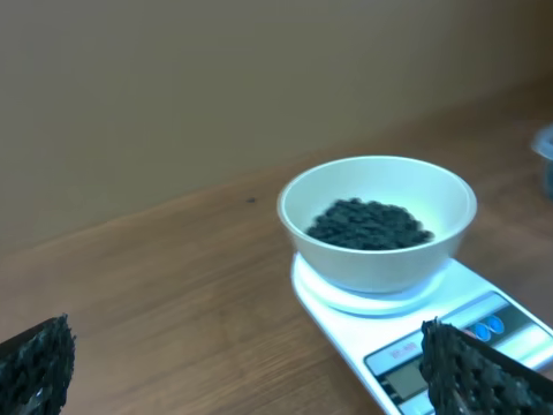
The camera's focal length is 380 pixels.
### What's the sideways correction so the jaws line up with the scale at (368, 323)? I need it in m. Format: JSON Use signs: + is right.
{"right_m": 0.097}

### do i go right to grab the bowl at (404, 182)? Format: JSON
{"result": true}

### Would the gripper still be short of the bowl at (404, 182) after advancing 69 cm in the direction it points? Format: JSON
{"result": false}

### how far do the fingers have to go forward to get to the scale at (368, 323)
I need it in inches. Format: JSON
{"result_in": 6.8}

